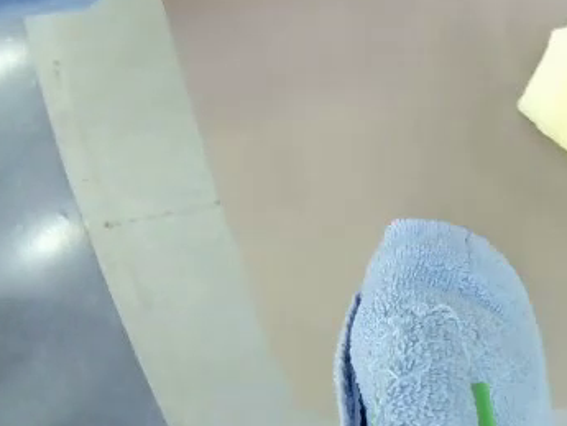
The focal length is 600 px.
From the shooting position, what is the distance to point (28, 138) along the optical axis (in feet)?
5.902

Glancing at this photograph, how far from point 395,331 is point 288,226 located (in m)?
0.383

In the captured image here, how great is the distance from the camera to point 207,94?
0.507m

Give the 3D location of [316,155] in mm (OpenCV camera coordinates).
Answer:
(27, -48, 491)

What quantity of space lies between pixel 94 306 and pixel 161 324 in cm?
28.0

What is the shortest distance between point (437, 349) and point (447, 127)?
1.104 ft

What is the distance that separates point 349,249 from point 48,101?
1.476 metres

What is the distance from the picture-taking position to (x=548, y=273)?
45.2 cm

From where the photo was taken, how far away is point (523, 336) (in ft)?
0.579

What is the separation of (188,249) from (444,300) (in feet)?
5.111

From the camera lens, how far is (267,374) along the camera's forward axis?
1.743 meters

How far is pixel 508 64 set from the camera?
0.408 meters

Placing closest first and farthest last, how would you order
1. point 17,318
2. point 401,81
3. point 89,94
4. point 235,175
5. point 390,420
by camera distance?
1. point 390,420
2. point 401,81
3. point 235,175
4. point 89,94
5. point 17,318

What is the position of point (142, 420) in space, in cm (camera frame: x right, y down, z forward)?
(-54.1, 75.2, 207.8)

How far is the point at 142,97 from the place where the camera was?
156.6 centimetres

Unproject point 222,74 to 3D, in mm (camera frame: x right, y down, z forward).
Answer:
(-53, -117, 496)

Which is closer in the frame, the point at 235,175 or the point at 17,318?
the point at 235,175

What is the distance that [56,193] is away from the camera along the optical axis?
1826 mm

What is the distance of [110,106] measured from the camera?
1.618 m

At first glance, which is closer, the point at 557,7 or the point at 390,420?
the point at 390,420

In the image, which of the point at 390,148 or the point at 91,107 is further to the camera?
the point at 91,107

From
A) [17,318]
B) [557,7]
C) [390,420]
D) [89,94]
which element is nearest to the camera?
[390,420]

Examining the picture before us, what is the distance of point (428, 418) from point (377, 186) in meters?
0.380
